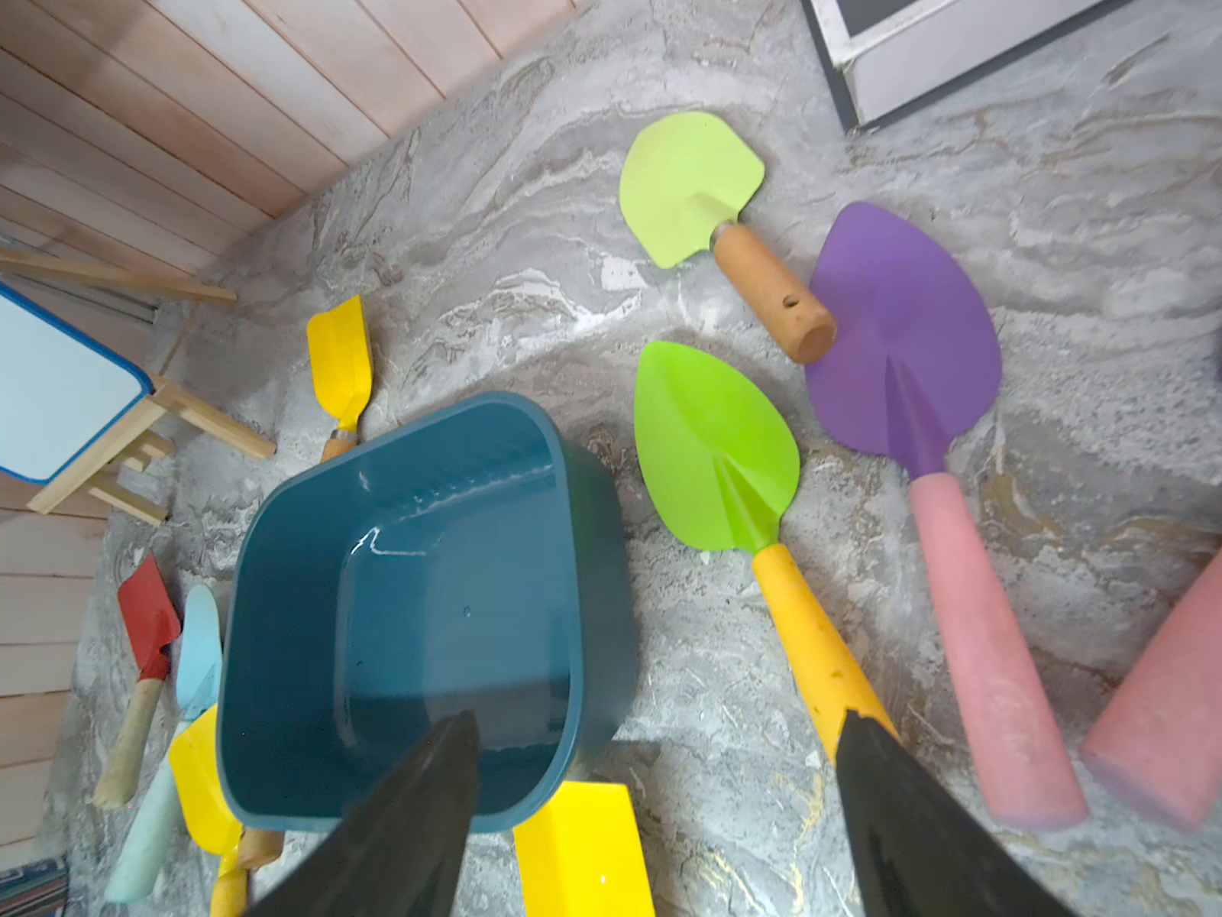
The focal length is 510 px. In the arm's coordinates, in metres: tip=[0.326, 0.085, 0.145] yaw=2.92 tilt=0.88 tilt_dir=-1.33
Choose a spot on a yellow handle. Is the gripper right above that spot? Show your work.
Yellow handle: pixel (835, 689)
Going straight down, the gripper lands at: (804, 684)
Offset right in the image ≈ 0.012 m
Offset up in the image ≈ -0.001 m
Image right, in the arm's axes = (cos(yaw), sin(yaw)) = (cos(2.92), sin(2.92)) = (-0.976, 0.220)
Image up, in the arm's axes = (-sin(yaw), cos(yaw)) = (-0.220, -0.976)
Move = offset right · image right + offset up · image up = 0.012 · (-0.976, 0.220) + (-0.001) · (-0.220, -0.976) = (-0.011, 0.004) m
New position = tip + move = (0.326, 0.085) + (-0.011, 0.004) = (0.315, 0.089) m
Distance to move = √((-0.011)² + 0.004²) = 0.012 m
Lined up (within 0.02 m)? 0.012 < 0.02, so yes
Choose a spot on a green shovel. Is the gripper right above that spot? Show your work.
Green shovel: pixel (713, 437)
Going straight down, the gripper lands at: (804, 684)
Offset right in the image ≈ -0.040 m
Offset up in the image ≈ 0.100 m
Image right, in the arm's axes = (cos(yaw), sin(yaw)) = (cos(2.92), sin(2.92)) = (-0.976, 0.220)
Image up, in the arm's axes = (-sin(yaw), cos(yaw)) = (-0.220, -0.976)
Move = offset right · image right + offset up · image up = -0.040 · (-0.976, 0.220) + 0.100 · (-0.220, -0.976) = (0.017, -0.106) m
New position = tip + move = (0.326, 0.085) + (0.017, -0.106) = (0.343, -0.021) m
Distance to move = √(0.017² + (-0.106)²) = 0.107 m
Lined up (within 0.02 m)? 0.107 ≥ 0.02, so no
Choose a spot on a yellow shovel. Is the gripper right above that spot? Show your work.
Yellow shovel: pixel (336, 329)
Going straight down, the gripper lands at: (804, 684)
Offset right in the image ≈ -0.350 m
Offset up in the image ≈ 0.225 m
Image right, in the arm's axes = (cos(yaw), sin(yaw)) = (cos(2.92), sin(2.92)) = (-0.976, 0.220)
Image up, in the arm's axes = (-sin(yaw), cos(yaw)) = (-0.220, -0.976)
Move = offset right · image right + offset up · image up = -0.350 · (-0.976, 0.220) + 0.225 · (-0.220, -0.976) = (0.292, -0.297) m
New position = tip + move = (0.326, 0.085) + (0.292, -0.297) = (0.618, -0.212) m
Distance to move = √(0.292² + (-0.297)²) = 0.417 m
Lined up (within 0.02 m)? 0.417 ≥ 0.02, so no
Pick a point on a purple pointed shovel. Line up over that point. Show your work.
Purple pointed shovel: pixel (906, 380)
Going straight down, the gripper lands at: (804, 684)
Offset right in the image ≈ 0.046 m
Offset up in the image ≈ 0.109 m
Image right, in the arm's axes = (cos(yaw), sin(yaw)) = (cos(2.92), sin(2.92)) = (-0.976, 0.220)
Image up, in the arm's axes = (-sin(yaw), cos(yaw)) = (-0.220, -0.976)
Move = offset right · image right + offset up · image up = 0.046 · (-0.976, 0.220) + 0.109 · (-0.220, -0.976) = (-0.069, -0.096) m
New position = tip + move = (0.326, 0.085) + (-0.069, -0.096) = (0.257, -0.011) m
Distance to move = √((-0.069)² + (-0.096)²) = 0.118 m
Lined up before moving (within 0.02 m)? 0.118 ≥ 0.02, so no
